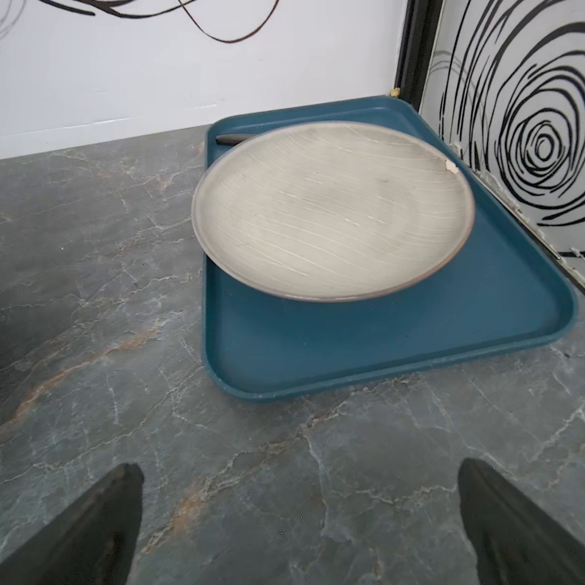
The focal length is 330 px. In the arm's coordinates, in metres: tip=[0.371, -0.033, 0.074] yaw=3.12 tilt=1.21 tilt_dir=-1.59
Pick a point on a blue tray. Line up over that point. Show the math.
Blue tray: at (399, 344)
Going straight down, the gripper lands at: (304, 524)
Offset right in the image ≈ 0.055 m
Offset up in the image ≈ 0.082 m
Image right, in the arm's axes = (cos(yaw), sin(yaw)) = (cos(3.12), sin(3.12)) = (-1.000, 0.022)
Image up, in the arm's axes = (-sin(yaw), cos(yaw)) = (-0.022, -1.000)
Move = offset right * image right + offset up * image up = 0.055 * (-1.000, 0.022) + 0.082 * (-0.022, -1.000) = (-0.057, -0.081) m
Goal = tip + move = (0.371, -0.033) + (-0.057, -0.081) = (0.314, -0.114) m
Distance to move = sqrt((-0.057)^2 + (-0.081)^2) = 0.099 m
Lined up before moving (within 0.02 m)? 0.099 >= 0.02, so no
